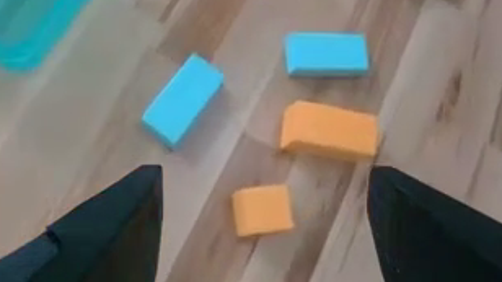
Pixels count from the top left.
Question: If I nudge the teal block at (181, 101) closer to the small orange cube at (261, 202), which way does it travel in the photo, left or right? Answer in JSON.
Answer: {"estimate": "right"}

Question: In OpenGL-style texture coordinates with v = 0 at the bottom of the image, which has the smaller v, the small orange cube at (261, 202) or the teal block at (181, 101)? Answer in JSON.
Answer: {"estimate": "the small orange cube"}

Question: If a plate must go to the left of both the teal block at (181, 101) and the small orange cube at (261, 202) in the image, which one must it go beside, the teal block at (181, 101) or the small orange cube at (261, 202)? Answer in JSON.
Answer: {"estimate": "the teal block"}

